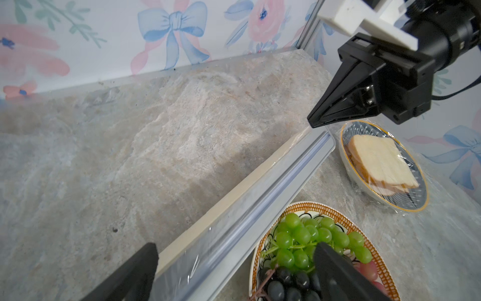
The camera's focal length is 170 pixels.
Robot, how far forward along the gripper's axis is the plate at (413, 201) from your fingertips (inches)? Return JSON.
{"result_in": 7}

left or right to line up w/ the plate at (413, 201)? Return JSON.
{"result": "right"}

